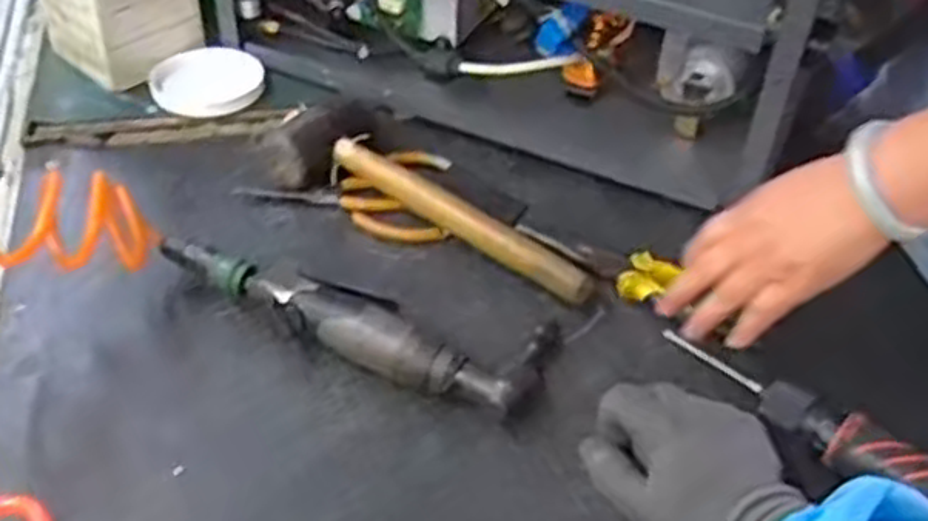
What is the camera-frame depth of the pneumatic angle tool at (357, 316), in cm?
68.5
